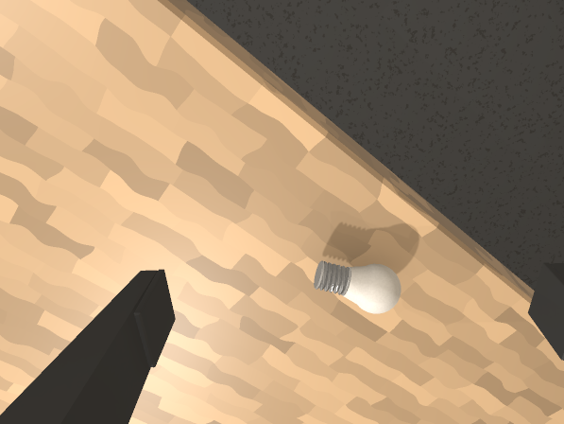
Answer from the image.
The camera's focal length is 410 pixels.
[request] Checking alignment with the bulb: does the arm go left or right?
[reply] right
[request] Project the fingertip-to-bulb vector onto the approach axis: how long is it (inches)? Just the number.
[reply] 3
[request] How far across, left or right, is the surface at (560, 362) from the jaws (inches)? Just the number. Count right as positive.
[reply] 5
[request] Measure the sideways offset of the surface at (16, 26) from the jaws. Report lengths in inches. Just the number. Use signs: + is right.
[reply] -5
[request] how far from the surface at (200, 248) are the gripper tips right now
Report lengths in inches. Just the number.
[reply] 4
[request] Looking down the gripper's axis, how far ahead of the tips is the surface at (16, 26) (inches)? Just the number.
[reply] 3
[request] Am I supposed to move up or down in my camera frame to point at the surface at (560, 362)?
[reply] down
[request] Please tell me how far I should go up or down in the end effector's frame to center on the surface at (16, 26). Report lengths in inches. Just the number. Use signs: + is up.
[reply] 2
